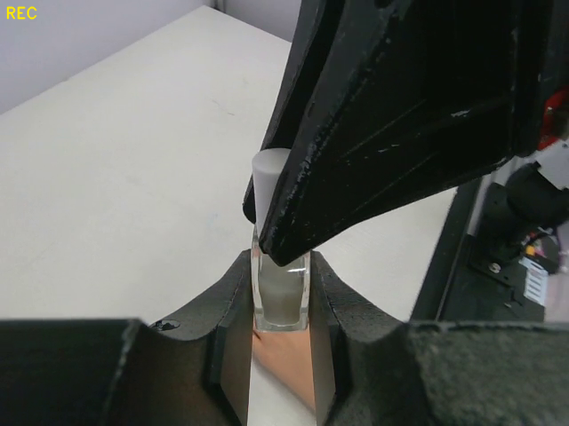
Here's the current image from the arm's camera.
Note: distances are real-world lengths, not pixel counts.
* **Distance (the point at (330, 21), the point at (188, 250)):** 16.3 inches
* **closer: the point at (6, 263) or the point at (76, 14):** the point at (6, 263)
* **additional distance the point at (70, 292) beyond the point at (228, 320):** 13.3 inches
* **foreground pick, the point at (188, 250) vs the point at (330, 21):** the point at (330, 21)
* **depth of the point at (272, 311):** 5.1 inches
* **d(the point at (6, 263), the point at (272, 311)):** 17.8 inches
